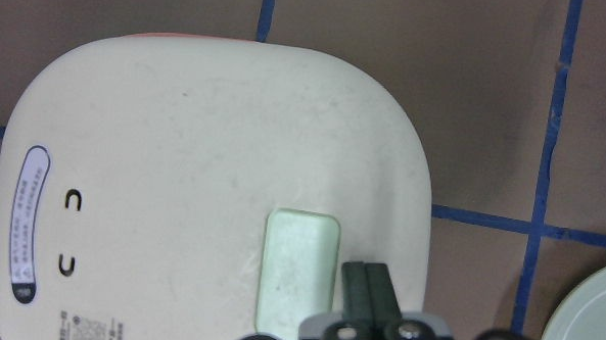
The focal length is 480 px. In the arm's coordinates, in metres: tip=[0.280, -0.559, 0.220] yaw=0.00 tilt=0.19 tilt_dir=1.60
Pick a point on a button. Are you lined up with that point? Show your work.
Button: pixel (297, 269)
Where the gripper would land: (347, 212)
Gap right in the picture: about -0.025 m
Gap up in the picture: about 0.000 m
Picture right, in the arm's axes = (cos(yaw), sin(yaw)) = (cos(0.00), sin(0.00)) = (1.000, 0.000)
Picture up, in the arm's axes = (-sin(yaw), cos(yaw)) = (0.000, 1.000)
Move = gap right * picture right + gap up * picture up = -0.025 * (1.000, 0.000) + 0.000 * (0.000, 1.000) = (-0.025, 0.000) m
Goal = tip + move = (0.280, -0.559) + (-0.025, 0.000) = (0.255, -0.559) m
Length of the move = sqrt((-0.025)^2 + 0.000^2) = 0.025 m
Lined up (within 0.02 m)? 0.025 >= 0.02, so no
